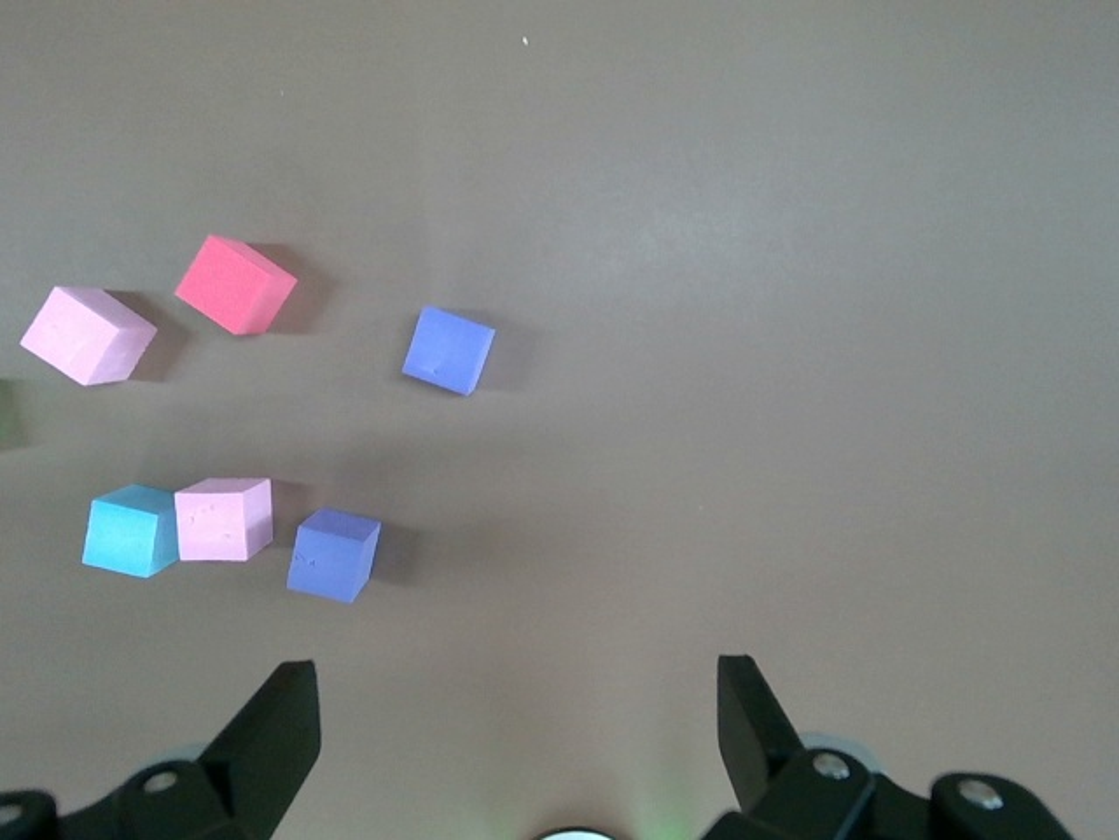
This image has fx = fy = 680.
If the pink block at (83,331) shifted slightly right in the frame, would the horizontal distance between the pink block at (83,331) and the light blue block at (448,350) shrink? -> yes
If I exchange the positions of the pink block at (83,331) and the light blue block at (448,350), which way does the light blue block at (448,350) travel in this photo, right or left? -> left
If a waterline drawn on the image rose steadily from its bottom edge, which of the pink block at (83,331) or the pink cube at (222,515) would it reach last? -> the pink block
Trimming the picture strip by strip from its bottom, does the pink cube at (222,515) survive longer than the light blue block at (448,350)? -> no
